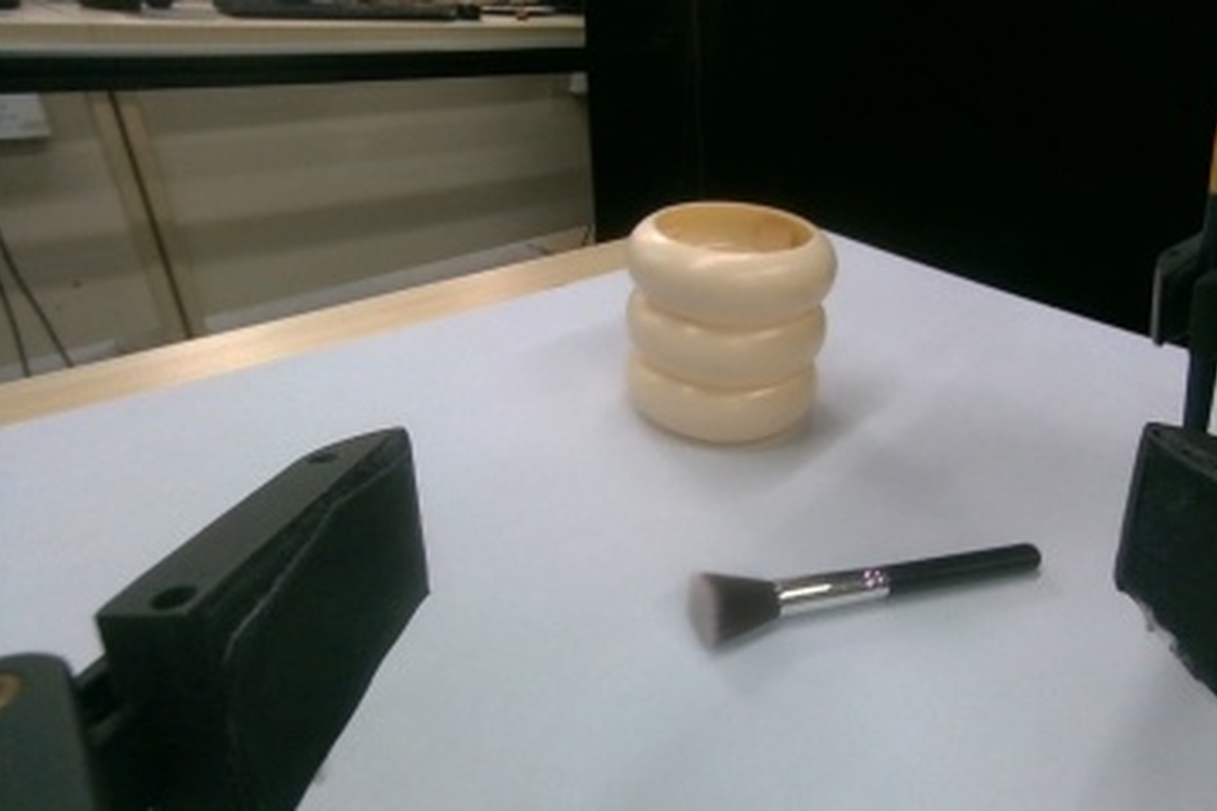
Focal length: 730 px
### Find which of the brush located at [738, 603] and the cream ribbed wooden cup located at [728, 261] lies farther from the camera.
The cream ribbed wooden cup

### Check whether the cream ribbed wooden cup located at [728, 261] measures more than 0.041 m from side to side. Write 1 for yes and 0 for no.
1

